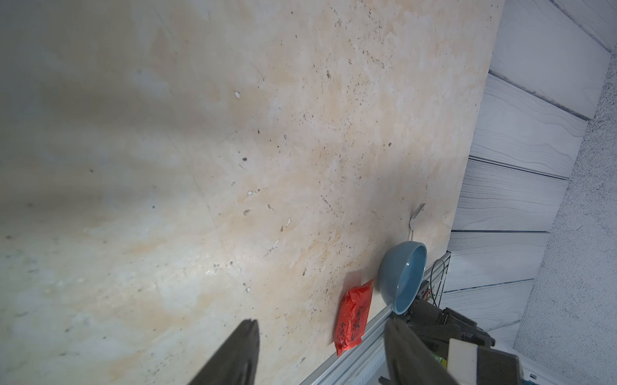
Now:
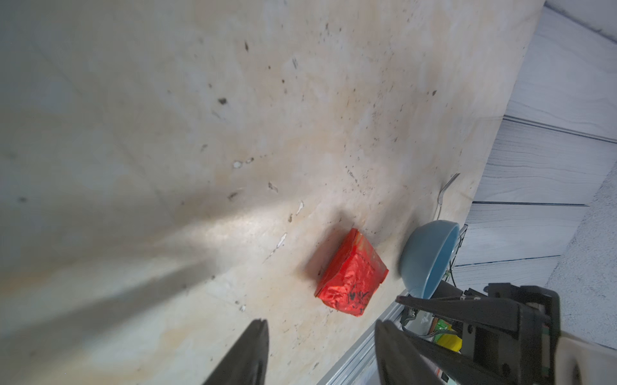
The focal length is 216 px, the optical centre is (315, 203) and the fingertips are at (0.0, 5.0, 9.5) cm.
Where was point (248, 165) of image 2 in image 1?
[256, 193]
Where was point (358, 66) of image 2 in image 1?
[326, 134]
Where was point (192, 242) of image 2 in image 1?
[221, 237]
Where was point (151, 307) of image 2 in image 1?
[196, 275]
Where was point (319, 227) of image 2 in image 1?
[303, 237]
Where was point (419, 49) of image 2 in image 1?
[371, 119]
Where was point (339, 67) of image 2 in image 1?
[312, 136]
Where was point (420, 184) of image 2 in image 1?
[388, 211]
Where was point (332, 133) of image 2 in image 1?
[310, 174]
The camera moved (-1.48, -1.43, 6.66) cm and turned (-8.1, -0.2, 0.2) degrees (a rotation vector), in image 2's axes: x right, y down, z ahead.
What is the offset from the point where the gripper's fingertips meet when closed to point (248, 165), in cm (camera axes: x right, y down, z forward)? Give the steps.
Match in image 1: (256, 193)
Lens distortion: small
With the camera's turn undone = (256, 193) rotated by (8.1, 0.2, -0.2) degrees = (256, 162)
Disparity in x = 256 - 248 = 8 px, too small to triangulate
Depth ≈ 9.9 cm
Right of the camera = (x - centre x) × depth / focal length = (248 - 315) × 9.9 / 216 = -3.1 cm
Down from the camera = (y - centre y) × depth / focal length = (165 - 203) × 9.9 / 216 = -1.7 cm
Offset = (right, down, depth) - fingertips = (-3.1, -1.7, 9.9) - (0.0, 5.0, 9.5) = (-3.1, -6.7, 0.4) cm
Between the fingers? no
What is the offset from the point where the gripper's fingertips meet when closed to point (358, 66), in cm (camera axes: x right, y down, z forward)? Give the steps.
Match in image 1: (326, 134)
Lens distortion: small
With the camera's turn undone = (326, 134) rotated by (8.1, 0.2, -0.2) degrees = (327, 98)
Disparity in y = 98 - 66 = 32 px
Pixels from centre = 98 - 203 = -105 px
Depth = (focal length × move down - pixels from centre × move ahead) / disparity = (216 × (-1.43) - (-105) × 6.66) / 32 = (-308.88 - (-699.3)) / 32 = 390.42 / 32 = 12.2 cm
Right of the camera ≈ 2.4 cm
Down from the camera ≈ -7.3 cm
Offset = (right, down, depth) - fingertips = (2.4, -7.3, 12.2) - (0.0, 5.0, 9.5) = (2.4, -12.3, 2.7) cm
Between the fingers? no
